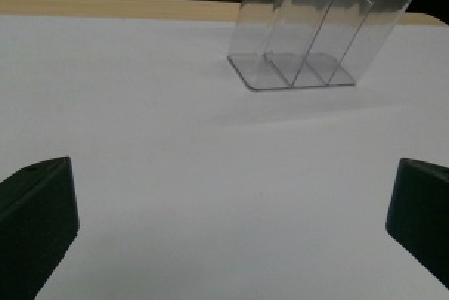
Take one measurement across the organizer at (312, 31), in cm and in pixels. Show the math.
True size ≈ 13.7 cm
Edges: (232, 39), (384, 39)
Apparent size = 384 - 232 = 152 px
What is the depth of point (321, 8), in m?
0.239
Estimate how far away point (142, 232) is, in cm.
17.3
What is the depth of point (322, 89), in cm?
30.7
